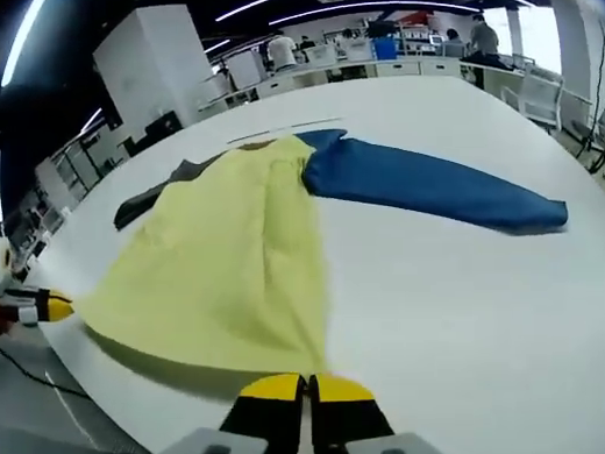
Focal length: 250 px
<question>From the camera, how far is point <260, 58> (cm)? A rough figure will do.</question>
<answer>About 217cm.</answer>
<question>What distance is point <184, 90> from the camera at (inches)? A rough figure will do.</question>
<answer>About 94in.</answer>
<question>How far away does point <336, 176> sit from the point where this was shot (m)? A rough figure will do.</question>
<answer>About 0.28m.</answer>
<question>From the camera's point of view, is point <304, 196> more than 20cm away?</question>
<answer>Yes.</answer>
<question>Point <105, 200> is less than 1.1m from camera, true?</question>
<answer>Yes.</answer>
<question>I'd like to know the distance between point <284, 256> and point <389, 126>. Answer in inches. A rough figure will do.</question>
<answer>About 12in.</answer>
